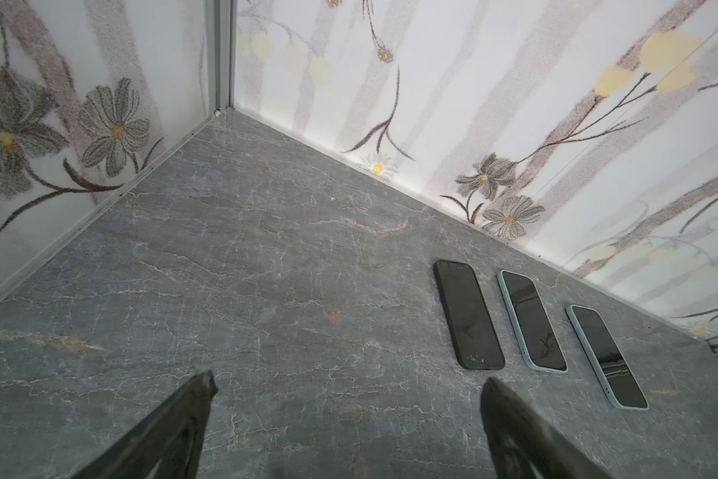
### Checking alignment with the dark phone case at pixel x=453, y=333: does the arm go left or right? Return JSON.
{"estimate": "right"}

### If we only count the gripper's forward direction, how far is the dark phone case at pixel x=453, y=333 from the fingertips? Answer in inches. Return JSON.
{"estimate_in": 8.2}

